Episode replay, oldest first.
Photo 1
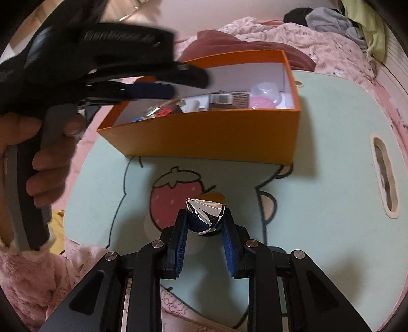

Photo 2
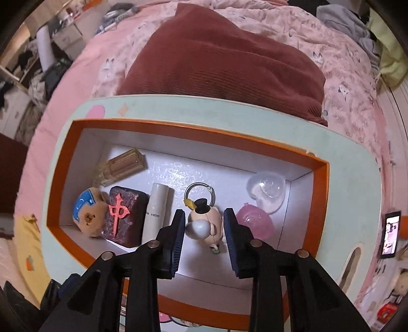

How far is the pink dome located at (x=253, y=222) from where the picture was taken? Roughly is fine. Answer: 131 mm
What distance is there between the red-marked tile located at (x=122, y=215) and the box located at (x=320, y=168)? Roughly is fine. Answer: 168 mm
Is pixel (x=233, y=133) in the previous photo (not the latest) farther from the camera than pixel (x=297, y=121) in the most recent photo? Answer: no
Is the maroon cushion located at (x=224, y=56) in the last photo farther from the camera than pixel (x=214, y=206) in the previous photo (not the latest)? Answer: yes
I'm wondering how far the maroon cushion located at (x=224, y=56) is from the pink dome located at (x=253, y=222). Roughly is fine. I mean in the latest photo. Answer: 186 mm
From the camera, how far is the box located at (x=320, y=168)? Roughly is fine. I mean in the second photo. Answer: 87 mm
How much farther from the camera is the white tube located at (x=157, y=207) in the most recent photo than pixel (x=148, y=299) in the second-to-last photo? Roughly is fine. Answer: 101 mm
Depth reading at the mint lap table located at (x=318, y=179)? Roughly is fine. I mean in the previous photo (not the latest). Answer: 123 mm
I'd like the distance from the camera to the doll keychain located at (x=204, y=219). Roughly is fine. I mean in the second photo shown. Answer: 119 mm
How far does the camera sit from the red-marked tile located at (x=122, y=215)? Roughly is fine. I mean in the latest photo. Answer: 130 mm
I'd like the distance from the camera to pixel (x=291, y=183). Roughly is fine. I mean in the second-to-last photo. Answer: 133 mm
